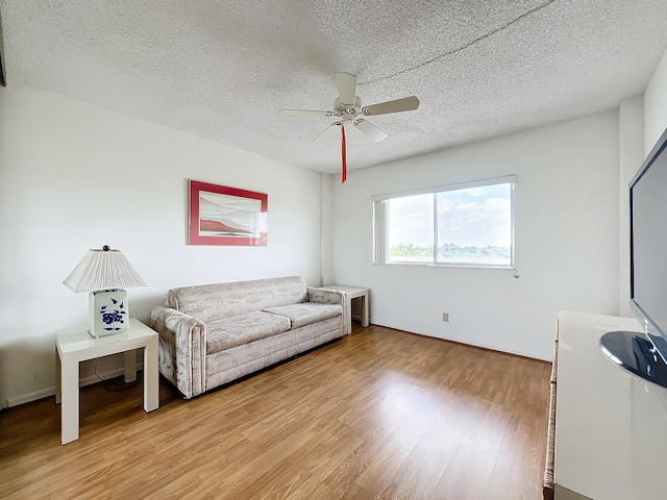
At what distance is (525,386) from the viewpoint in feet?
7.86

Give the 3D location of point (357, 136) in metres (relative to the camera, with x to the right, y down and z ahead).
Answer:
(0.27, -1.25, 3.11)

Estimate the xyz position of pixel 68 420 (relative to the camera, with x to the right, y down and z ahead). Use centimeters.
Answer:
(-163, 105, 172)

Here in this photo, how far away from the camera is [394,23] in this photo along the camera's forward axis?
60.8 inches

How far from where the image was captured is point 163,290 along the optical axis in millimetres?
2932

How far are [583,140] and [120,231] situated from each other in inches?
177

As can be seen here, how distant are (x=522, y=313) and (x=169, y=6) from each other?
3828mm

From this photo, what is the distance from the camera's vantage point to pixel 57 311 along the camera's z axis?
2.33 metres

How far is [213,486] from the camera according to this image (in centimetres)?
142

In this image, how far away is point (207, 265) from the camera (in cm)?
330

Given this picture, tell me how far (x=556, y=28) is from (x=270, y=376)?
323 centimetres

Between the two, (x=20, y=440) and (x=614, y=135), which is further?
(x=614, y=135)

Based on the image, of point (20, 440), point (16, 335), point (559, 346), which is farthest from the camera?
point (16, 335)

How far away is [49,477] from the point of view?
1.46 metres

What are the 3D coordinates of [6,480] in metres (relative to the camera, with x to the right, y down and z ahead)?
(-1.68, 1.19, 1.44)

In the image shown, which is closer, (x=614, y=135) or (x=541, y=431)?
(x=541, y=431)

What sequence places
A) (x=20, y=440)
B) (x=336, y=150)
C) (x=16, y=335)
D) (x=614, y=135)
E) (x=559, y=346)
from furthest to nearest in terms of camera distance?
(x=336, y=150)
(x=614, y=135)
(x=16, y=335)
(x=20, y=440)
(x=559, y=346)

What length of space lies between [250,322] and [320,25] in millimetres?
2443

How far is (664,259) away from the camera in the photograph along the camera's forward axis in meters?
0.93

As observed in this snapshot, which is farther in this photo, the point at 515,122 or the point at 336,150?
the point at 336,150

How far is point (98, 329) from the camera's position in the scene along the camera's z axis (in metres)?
2.02

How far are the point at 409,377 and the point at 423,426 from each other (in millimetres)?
701

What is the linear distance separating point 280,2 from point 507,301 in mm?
3338
